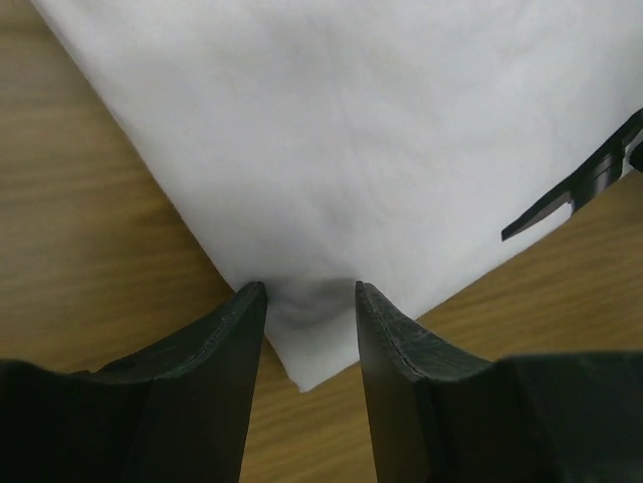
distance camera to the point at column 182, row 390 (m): 0.062
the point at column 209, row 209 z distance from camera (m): 0.128
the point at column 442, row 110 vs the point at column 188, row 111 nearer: point at column 188, row 111
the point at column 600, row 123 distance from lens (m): 0.175
